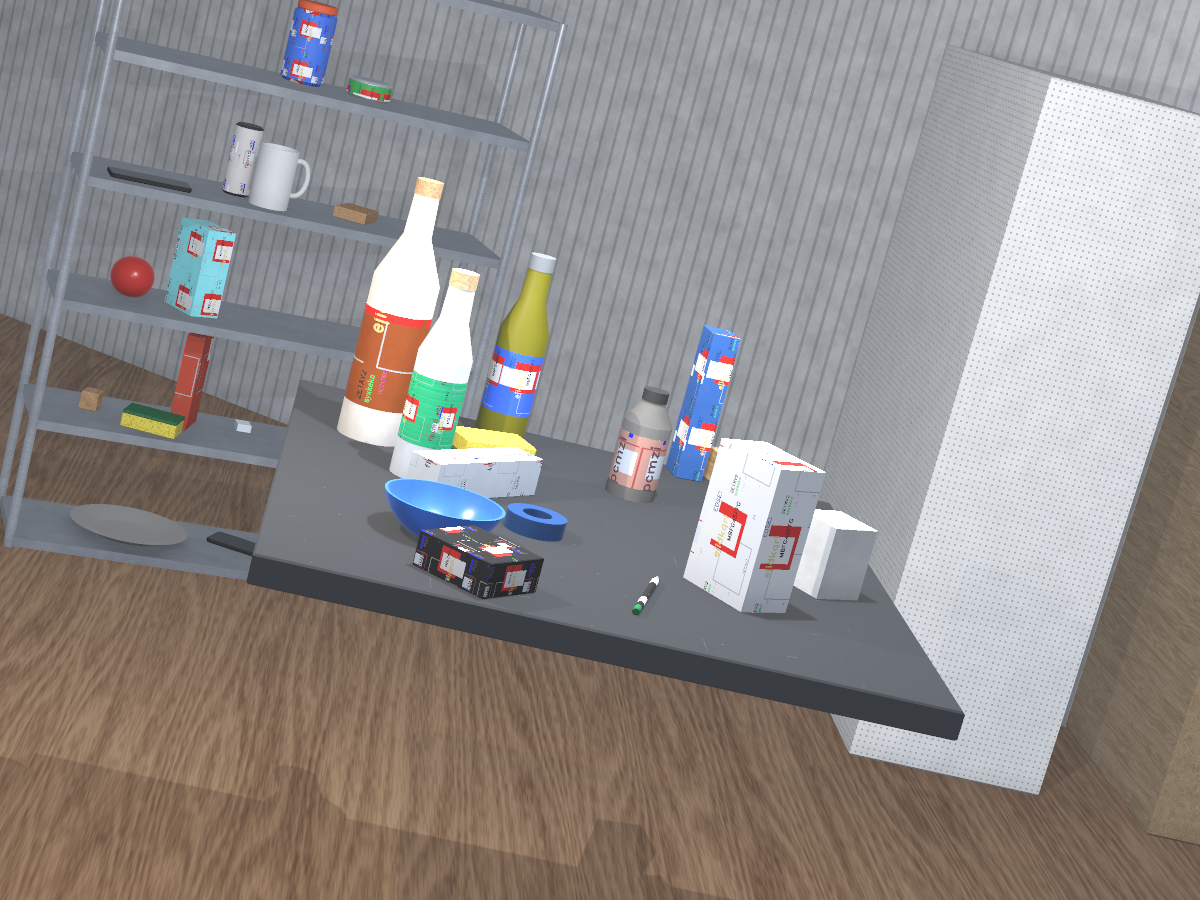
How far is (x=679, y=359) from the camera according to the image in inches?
201.47

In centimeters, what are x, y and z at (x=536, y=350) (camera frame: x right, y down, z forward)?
(-7.5, -11.8, 268.0)

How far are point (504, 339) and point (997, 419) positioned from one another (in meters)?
1.669

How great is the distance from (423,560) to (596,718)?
200.4cm

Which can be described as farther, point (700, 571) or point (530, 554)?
point (700, 571)

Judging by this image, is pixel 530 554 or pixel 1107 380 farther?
pixel 1107 380

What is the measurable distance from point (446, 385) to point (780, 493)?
15.70 inches

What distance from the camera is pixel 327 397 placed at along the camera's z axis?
2.719m

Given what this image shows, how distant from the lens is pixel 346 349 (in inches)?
169.10

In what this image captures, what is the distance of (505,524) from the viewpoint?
2359mm

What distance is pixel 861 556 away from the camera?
241.4 centimetres

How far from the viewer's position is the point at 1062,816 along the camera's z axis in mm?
4233

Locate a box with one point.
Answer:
(835, 556)

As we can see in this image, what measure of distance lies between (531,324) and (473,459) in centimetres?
30.0

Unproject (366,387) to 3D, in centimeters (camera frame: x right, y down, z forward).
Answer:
(-26.2, -7.0, 254.0)

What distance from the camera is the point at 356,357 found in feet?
8.369

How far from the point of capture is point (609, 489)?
2617 millimetres

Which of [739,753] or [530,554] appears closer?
[530,554]
